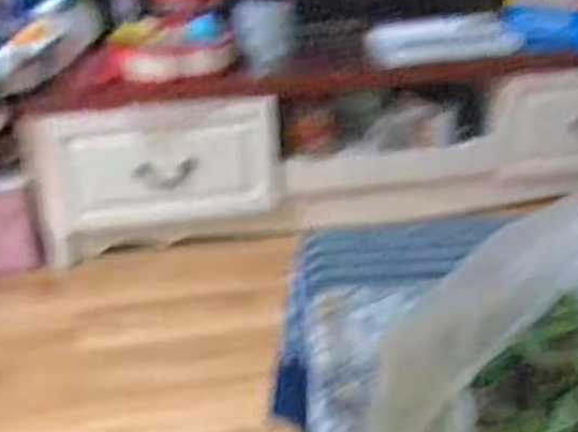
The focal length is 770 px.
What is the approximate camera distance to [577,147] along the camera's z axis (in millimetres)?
2030

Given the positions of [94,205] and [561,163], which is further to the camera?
[561,163]

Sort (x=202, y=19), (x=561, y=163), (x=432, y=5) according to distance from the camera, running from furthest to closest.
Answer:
(x=561, y=163) → (x=432, y=5) → (x=202, y=19)

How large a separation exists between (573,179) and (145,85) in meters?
1.16

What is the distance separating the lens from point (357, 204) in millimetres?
1921

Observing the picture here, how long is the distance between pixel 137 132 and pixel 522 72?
90.9 cm

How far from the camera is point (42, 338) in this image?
5.198ft

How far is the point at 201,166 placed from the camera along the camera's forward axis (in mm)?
1811

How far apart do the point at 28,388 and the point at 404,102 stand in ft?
3.49

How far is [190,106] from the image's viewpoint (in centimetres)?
174.2

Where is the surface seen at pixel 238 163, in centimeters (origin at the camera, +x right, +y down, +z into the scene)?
(-11.7, -12.0, 183.1)

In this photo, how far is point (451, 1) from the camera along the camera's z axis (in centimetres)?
186.2

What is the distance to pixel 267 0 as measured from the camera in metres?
1.71

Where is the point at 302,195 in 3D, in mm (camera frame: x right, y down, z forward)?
(35, -47, 1894)

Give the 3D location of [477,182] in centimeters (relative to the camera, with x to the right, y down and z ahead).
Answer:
(47.6, -8.2, 193.6)

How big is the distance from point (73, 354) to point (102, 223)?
0.35 metres

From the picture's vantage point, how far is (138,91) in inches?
66.17

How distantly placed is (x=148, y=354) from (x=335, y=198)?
0.64 m

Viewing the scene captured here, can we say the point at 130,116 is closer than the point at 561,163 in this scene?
Yes

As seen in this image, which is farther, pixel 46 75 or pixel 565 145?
pixel 565 145

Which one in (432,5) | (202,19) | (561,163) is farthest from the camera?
(561,163)

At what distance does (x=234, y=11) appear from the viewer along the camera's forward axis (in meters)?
1.68

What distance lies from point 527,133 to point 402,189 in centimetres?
34.3
